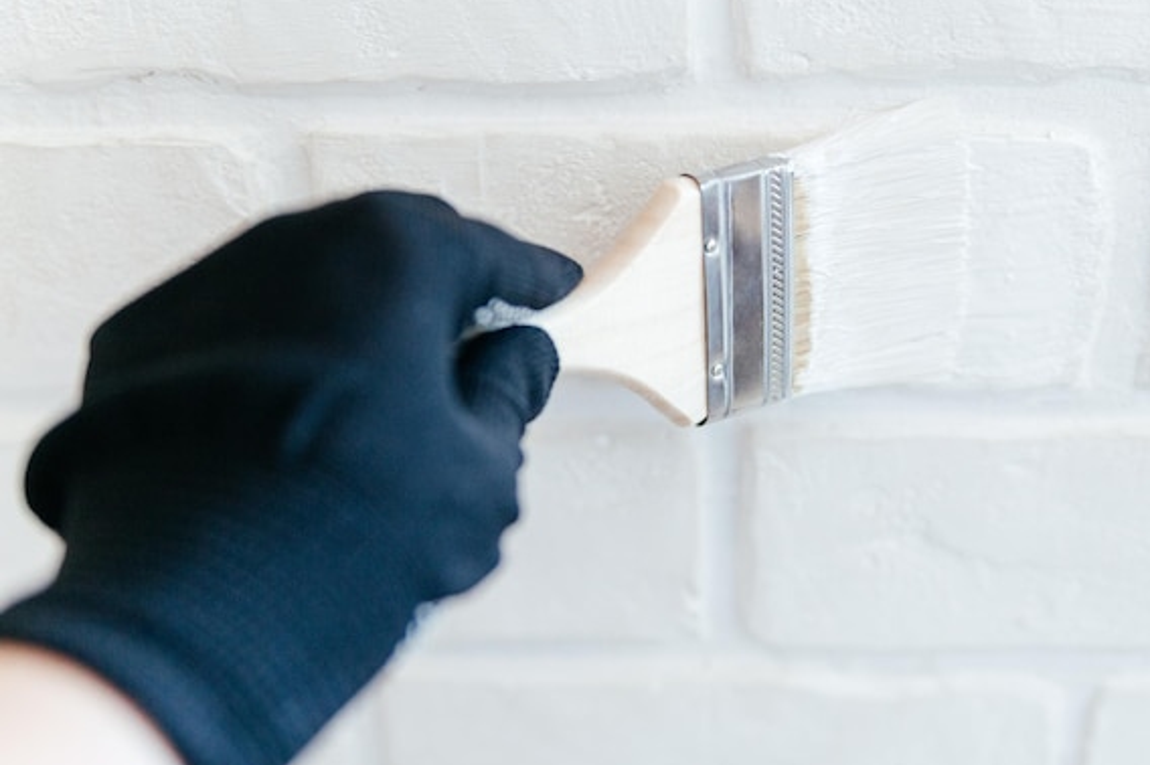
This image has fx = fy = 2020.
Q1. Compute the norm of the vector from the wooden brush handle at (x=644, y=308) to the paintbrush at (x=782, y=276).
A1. approx. 4.4 cm

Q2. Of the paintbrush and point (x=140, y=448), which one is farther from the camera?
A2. the paintbrush

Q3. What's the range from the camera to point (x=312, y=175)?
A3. approx. 55.6 cm

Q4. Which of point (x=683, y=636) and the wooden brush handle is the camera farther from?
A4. point (x=683, y=636)

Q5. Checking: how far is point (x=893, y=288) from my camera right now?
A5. approx. 55.3 cm

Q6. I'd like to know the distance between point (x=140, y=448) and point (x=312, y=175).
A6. approx. 13.7 cm

